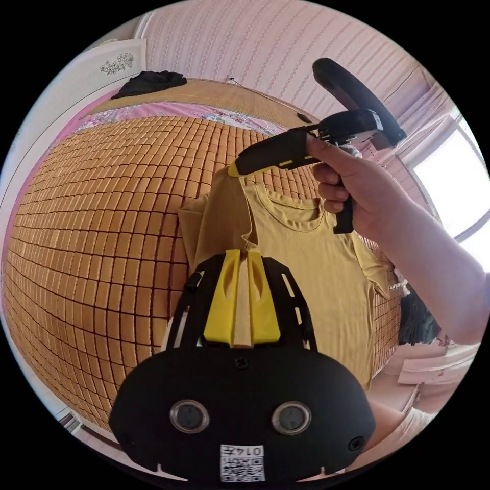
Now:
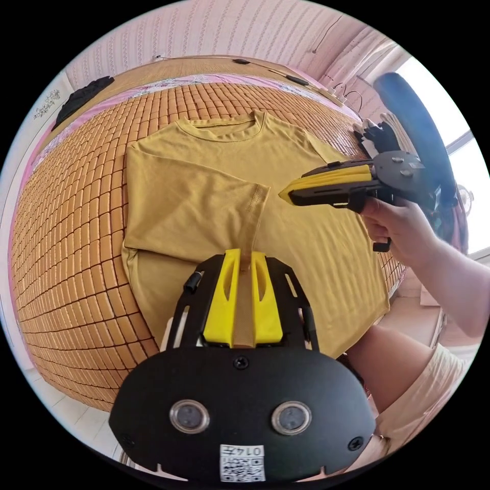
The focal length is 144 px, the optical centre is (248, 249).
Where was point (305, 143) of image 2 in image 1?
[349, 243]
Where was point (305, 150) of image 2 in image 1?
[348, 250]
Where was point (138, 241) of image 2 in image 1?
hidden
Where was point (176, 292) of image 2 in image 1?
hidden
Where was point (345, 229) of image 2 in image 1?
[356, 326]
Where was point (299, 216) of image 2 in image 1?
[330, 314]
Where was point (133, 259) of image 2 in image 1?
hidden
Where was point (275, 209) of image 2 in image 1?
[317, 307]
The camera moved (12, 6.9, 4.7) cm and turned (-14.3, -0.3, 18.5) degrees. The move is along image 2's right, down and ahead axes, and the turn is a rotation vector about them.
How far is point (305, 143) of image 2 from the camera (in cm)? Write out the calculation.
Match in image 1: (349, 243)
Lens distortion: too large to triangulate
Depth by eye ≈ 29.6 cm
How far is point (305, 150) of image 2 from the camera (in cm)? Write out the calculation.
Match in image 1: (348, 250)
Lens distortion: too large to triangulate
Depth by eye ≈ 29.3 cm
